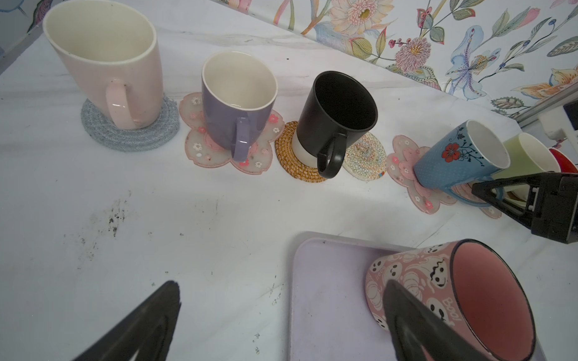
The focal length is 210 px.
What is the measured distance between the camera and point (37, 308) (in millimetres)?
173

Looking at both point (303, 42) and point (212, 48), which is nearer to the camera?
point (212, 48)

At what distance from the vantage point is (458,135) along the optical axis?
319 mm

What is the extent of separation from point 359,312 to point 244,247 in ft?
0.51

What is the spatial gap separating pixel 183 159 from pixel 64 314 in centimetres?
17.0

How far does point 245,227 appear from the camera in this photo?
260mm

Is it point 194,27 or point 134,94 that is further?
point 194,27

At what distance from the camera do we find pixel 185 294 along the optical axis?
8.36 inches

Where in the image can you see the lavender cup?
(235, 101)

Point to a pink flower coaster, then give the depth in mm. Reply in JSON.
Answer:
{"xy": [404, 160], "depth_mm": 413}

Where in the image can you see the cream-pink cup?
(108, 62)

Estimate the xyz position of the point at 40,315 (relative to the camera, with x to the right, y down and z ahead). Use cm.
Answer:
(-20.8, 10.5, 17.2)

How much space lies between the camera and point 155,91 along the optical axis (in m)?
0.22

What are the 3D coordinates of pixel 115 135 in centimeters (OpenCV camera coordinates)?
(-20.9, -5.0, 24.5)

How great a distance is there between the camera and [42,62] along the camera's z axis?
254mm

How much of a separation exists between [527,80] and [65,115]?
40.59 inches

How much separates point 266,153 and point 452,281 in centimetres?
24.2

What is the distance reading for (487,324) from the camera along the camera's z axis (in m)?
0.21

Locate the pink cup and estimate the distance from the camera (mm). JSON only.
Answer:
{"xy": [471, 300], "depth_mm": 230}

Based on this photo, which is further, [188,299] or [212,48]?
[212,48]

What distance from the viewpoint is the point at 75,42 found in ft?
0.62

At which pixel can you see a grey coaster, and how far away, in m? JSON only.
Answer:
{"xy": [130, 140], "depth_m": 0.249}
